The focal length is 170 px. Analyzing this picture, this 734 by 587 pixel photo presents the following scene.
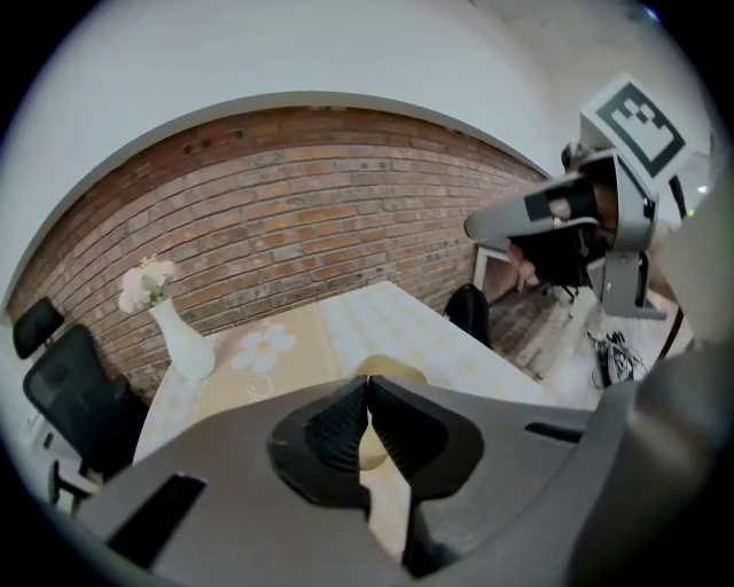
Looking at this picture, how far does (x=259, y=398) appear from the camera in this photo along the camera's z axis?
0.272 meters

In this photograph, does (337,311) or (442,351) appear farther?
(337,311)

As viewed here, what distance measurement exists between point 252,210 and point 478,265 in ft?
4.469

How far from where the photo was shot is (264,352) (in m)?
0.383

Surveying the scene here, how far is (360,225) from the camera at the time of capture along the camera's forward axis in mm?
708

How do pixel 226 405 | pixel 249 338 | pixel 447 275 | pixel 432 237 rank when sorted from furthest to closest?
pixel 447 275 > pixel 432 237 > pixel 249 338 > pixel 226 405

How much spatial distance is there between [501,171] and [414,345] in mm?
1517

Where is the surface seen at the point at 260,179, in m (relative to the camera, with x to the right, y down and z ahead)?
(-0.372, -0.391, 0.481)

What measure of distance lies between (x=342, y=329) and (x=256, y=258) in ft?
1.433

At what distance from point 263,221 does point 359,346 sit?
0.543 m

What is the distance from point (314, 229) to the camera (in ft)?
2.084

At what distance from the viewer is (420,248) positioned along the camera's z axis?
0.892m

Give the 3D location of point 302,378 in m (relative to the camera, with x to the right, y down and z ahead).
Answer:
(-0.132, 0.173, 0.312)

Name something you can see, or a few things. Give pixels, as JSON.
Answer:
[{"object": "container", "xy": [388, 369]}]

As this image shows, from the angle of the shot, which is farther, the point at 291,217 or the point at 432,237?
the point at 432,237

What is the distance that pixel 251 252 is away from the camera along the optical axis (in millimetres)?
562

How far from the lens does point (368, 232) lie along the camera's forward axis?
0.735m

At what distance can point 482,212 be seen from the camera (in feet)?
0.397
